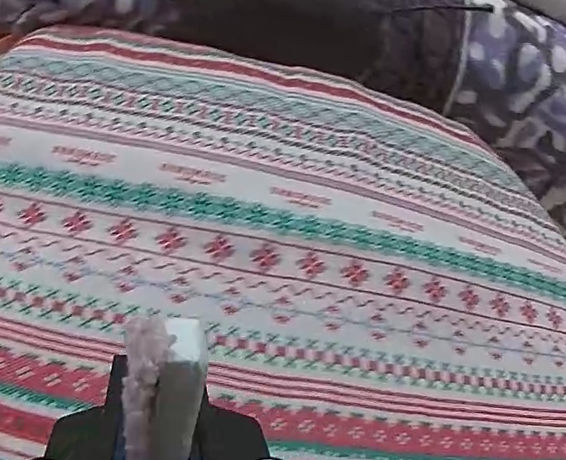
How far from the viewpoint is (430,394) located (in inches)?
11.51

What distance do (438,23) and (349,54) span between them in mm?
99

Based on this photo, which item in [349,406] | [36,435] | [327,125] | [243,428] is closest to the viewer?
[243,428]

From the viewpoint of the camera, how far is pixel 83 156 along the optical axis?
0.32m

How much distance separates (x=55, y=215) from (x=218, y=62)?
0.681 ft

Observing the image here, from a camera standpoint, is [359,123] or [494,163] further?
[494,163]

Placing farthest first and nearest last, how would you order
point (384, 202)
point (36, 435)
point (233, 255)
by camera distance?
point (384, 202)
point (233, 255)
point (36, 435)

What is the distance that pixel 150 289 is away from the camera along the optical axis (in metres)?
0.28

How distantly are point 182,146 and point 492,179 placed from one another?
274 mm

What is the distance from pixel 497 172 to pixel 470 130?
0.07 m

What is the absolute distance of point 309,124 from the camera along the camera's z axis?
40.3cm

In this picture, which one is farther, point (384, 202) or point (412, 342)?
point (384, 202)

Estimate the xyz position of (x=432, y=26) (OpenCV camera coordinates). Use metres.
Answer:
(0.151, -0.190, 0.464)

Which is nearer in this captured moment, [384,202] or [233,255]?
[233,255]

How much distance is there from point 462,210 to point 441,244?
0.175 feet

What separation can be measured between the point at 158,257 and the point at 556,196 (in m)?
0.46

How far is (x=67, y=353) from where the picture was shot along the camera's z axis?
0.802 feet

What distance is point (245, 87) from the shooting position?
41.2 cm

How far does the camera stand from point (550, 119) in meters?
0.50

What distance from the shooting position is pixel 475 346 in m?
0.32

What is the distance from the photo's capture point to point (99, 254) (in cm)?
28.6

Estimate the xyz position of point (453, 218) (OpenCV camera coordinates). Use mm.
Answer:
(130, -9, 384)

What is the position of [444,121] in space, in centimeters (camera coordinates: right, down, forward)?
(15.8, -10.2, 48.1)
